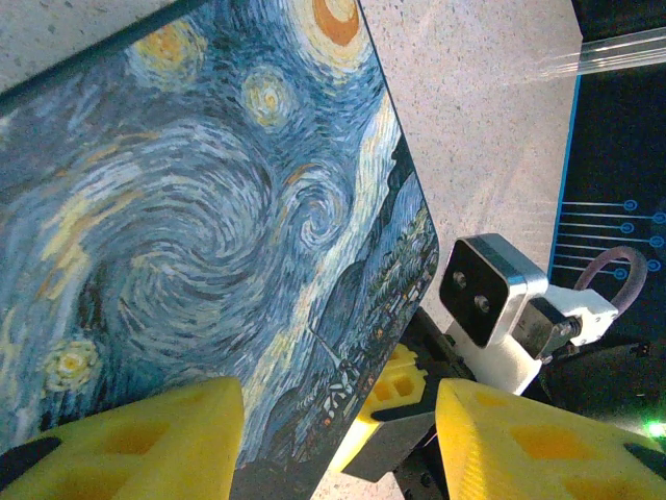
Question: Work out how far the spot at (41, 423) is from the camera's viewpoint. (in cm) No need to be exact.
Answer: 7

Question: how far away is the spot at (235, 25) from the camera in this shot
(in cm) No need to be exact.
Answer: 9

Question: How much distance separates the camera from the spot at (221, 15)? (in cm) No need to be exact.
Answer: 9

